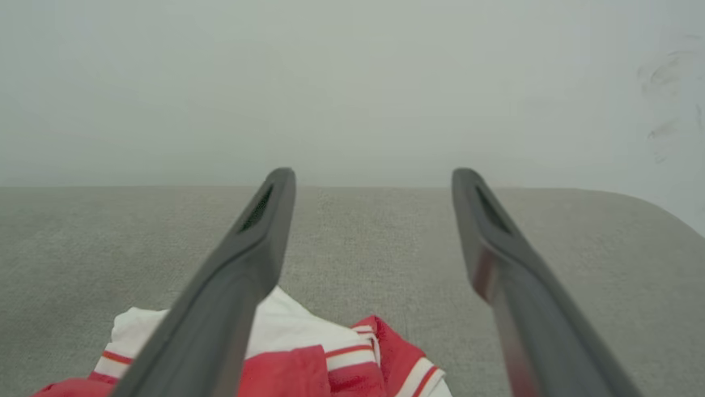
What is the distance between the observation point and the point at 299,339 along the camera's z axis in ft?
0.843

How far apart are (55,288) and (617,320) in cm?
44.1

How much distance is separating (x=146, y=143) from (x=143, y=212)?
0.885 feet

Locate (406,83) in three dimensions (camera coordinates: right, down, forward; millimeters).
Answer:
(82, -175, 583)

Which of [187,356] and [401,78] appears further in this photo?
[401,78]

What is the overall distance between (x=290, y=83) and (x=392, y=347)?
1.474 feet

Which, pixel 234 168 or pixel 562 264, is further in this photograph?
pixel 234 168

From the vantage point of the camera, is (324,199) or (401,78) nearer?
(324,199)

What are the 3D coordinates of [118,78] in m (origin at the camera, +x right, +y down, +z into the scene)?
(-0.371, -0.191, 0.619)

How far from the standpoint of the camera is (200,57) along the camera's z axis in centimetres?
59.2

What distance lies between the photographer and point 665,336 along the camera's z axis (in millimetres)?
276

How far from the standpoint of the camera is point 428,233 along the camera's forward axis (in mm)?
388

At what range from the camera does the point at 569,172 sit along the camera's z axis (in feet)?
2.063

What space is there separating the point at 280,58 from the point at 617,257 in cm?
49.4

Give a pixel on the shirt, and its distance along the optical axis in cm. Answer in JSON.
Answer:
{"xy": [320, 387], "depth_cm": 20.0}

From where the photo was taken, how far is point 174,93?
0.622 metres

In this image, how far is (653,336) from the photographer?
27.6cm

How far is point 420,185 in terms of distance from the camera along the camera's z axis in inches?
25.88
